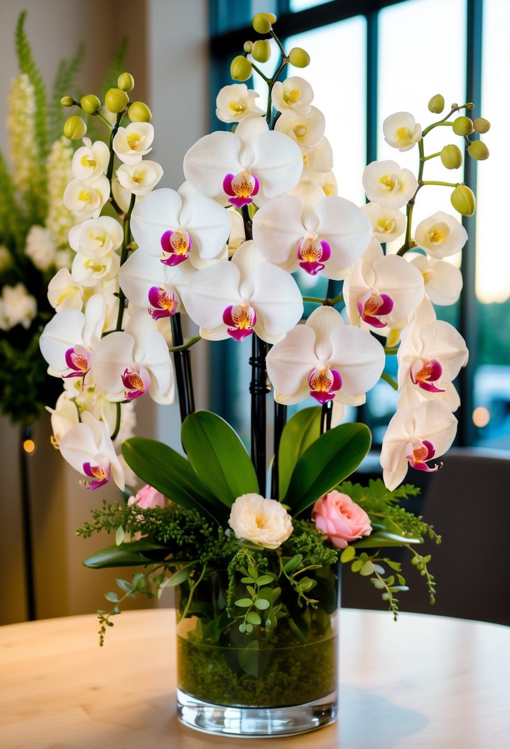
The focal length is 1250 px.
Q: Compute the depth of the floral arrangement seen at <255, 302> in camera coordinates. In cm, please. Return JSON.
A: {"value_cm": 96}
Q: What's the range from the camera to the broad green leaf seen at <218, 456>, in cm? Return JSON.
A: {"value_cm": 104}
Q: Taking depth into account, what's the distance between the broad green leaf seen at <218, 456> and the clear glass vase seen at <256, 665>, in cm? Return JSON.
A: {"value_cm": 17}
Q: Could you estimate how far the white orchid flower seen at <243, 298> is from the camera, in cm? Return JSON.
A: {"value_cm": 96}
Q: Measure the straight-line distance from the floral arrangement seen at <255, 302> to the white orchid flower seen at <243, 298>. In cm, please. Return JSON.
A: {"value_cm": 1}
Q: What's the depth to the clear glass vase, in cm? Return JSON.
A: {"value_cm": 100}
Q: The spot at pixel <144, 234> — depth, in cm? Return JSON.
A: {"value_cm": 99}
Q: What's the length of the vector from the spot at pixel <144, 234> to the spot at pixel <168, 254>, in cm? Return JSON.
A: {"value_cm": 3}
